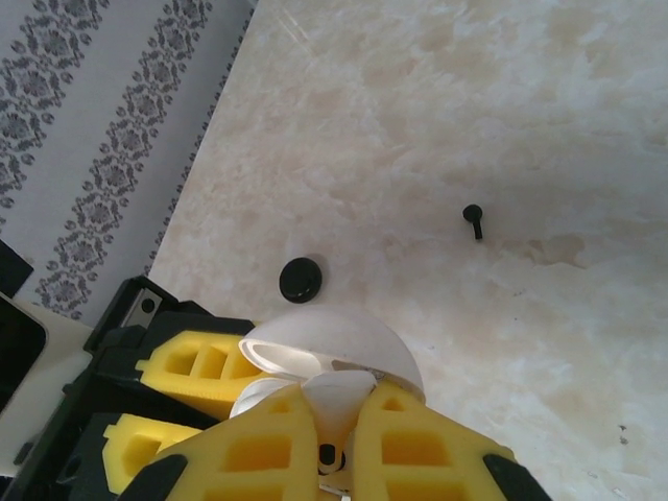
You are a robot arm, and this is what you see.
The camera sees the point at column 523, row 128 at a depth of 0.369 m.
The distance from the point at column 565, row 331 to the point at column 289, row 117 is 0.412 m.
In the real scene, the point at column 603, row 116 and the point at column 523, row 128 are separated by 0.061 m, point to point.
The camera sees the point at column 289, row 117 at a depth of 0.546 m.
